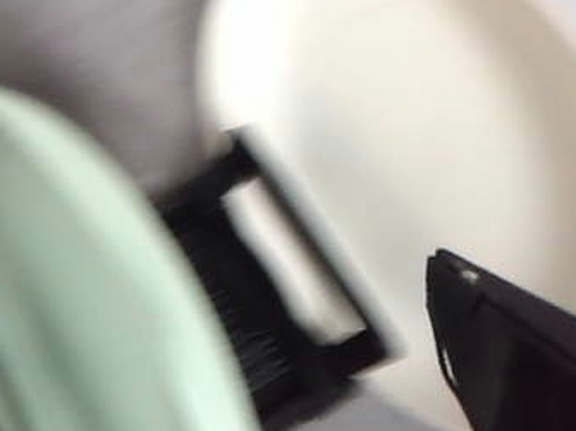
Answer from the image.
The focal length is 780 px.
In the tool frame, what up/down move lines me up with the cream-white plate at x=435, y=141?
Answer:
The gripper should go 0.034 m down.
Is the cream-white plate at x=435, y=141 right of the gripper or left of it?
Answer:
Right, as far as I can tell.
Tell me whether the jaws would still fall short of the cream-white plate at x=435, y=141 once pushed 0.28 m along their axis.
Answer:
No.
